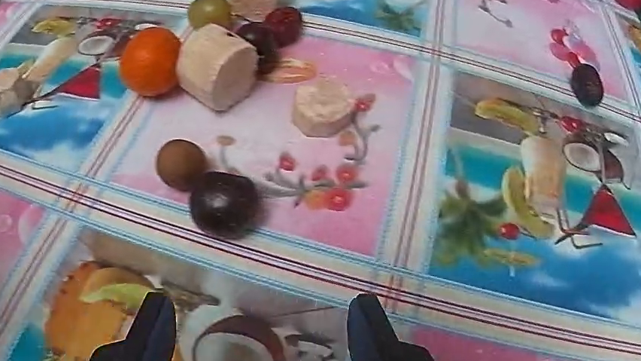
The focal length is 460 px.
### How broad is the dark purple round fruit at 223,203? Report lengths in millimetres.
Somewhere near 27 millimetres.

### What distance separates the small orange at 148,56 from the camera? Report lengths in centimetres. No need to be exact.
Estimated at 21 centimetres.

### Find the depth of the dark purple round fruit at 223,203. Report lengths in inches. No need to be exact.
It's 7 inches away.

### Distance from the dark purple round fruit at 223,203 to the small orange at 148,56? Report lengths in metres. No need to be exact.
approx 0.09 metres

